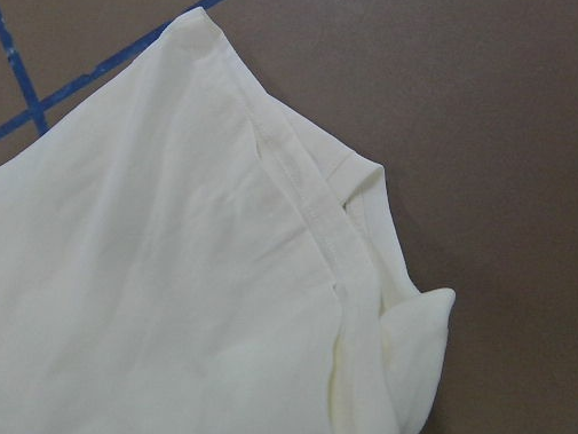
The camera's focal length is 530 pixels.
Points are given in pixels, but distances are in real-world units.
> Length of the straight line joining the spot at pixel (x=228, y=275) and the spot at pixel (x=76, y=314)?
0.112 meters.
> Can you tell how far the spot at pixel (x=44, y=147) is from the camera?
0.397 meters.
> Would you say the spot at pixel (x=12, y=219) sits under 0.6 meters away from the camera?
Yes.
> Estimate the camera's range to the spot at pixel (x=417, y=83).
0.347 meters.
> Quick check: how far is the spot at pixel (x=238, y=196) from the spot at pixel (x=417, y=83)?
0.139 meters.
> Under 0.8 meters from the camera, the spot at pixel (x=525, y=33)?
Yes.
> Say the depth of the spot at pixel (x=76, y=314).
0.362 meters.
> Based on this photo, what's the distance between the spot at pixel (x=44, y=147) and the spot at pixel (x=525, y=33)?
0.345 meters.
